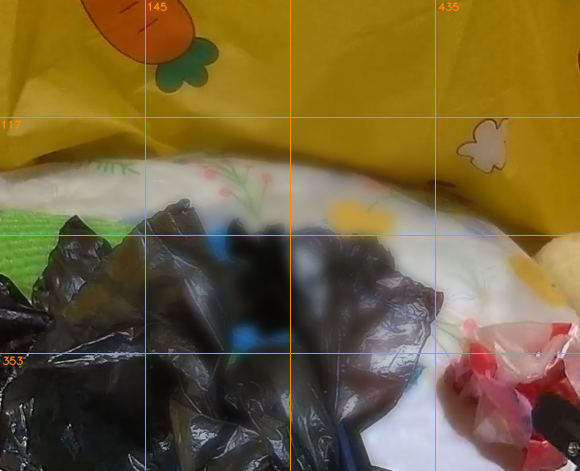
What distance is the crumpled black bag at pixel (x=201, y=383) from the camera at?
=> ~10.4 cm
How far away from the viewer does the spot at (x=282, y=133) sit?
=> ~46.6 cm
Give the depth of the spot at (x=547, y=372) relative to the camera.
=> ~20.8 cm
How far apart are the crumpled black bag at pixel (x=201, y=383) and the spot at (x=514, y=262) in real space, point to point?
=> ~40.5 cm
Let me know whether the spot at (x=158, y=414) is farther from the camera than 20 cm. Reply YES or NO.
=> NO
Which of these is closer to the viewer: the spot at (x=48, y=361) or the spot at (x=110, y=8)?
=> the spot at (x=48, y=361)
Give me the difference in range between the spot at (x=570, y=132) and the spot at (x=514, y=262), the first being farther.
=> ~9.5 cm
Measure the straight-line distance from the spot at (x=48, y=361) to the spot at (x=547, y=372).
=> ~21.7 cm
